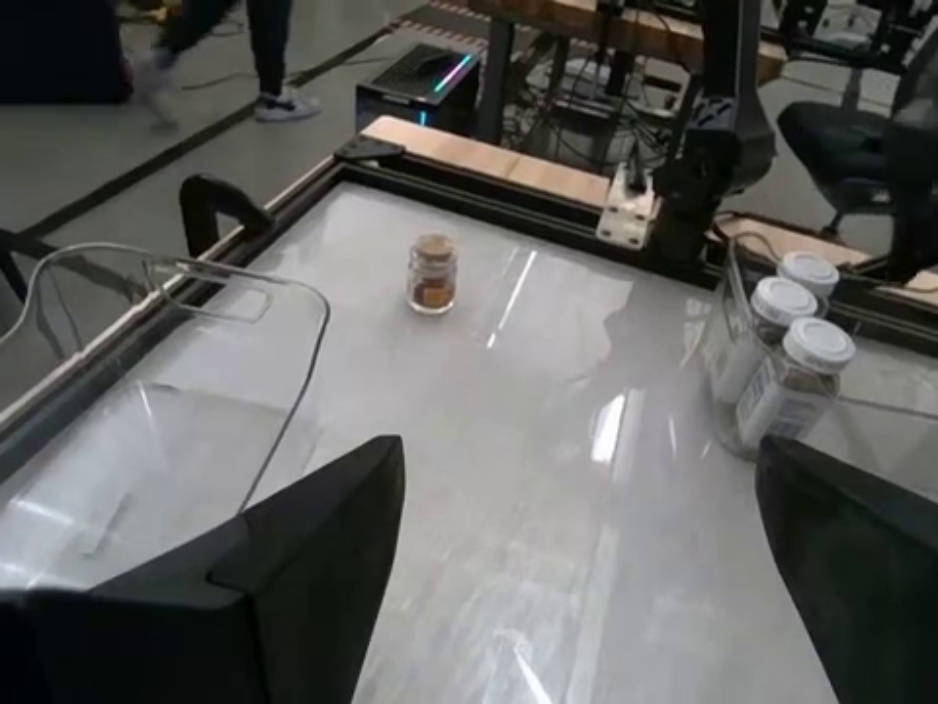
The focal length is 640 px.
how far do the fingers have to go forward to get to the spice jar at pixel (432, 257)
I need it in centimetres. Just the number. 42.4
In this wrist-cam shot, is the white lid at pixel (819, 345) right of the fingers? Yes.
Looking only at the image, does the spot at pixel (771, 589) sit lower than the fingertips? Yes.
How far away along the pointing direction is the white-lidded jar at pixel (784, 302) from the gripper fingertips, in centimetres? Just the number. 34.4
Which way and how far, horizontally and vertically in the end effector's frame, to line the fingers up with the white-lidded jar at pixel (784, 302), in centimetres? 17.1 to the right / 6.2 down
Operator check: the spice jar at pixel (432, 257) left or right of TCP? left
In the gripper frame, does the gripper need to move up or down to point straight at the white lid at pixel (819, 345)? down
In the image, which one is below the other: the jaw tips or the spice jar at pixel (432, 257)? The jaw tips.
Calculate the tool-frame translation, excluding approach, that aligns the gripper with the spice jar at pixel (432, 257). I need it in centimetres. 9.2 to the left / 4.6 down
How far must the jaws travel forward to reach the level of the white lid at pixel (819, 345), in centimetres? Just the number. 30.5
